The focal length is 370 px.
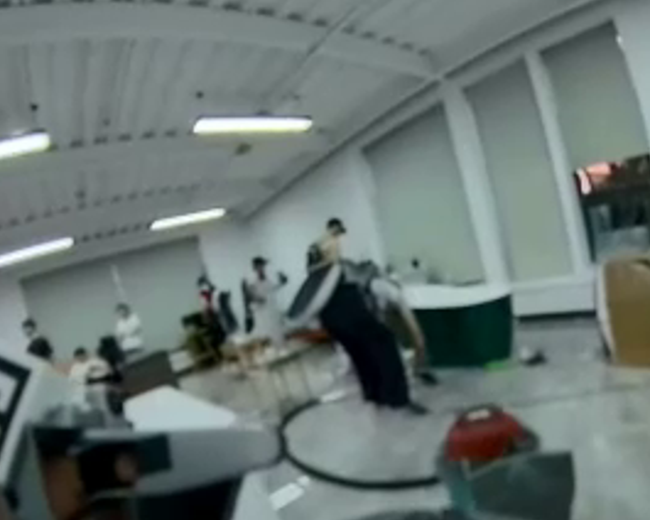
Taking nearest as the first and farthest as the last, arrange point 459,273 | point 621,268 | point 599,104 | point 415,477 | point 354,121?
1. point 415,477
2. point 621,268
3. point 599,104
4. point 459,273
5. point 354,121

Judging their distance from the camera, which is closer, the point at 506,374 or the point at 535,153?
the point at 506,374

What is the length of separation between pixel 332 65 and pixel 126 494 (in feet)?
12.704

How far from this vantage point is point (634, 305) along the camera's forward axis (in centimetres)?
154.1

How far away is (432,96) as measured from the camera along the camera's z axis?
3942mm

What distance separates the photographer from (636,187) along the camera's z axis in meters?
2.370

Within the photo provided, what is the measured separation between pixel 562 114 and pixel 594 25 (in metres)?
0.840

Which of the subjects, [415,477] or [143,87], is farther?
[143,87]

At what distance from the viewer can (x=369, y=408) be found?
2.380 meters

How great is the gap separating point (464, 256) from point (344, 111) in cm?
229.8

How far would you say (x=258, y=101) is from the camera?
3920 millimetres

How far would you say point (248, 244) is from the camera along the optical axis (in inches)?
245.95

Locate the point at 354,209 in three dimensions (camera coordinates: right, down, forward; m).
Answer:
(0.387, -0.691, 5.146)

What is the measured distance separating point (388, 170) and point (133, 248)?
4.438m

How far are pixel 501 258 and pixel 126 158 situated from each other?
4055 millimetres

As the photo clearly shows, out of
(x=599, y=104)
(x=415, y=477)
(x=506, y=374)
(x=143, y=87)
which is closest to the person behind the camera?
(x=415, y=477)

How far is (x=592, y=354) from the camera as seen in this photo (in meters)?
1.956

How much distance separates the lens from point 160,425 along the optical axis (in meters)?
1.416

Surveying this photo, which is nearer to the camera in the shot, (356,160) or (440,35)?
(440,35)

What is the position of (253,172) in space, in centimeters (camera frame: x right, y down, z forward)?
(-108.3, -130.9, 580.8)

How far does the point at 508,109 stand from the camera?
3.312 m

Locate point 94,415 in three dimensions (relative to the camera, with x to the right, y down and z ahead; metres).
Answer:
(-0.140, 0.083, 0.200)

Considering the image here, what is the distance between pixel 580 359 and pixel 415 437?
1.245 m
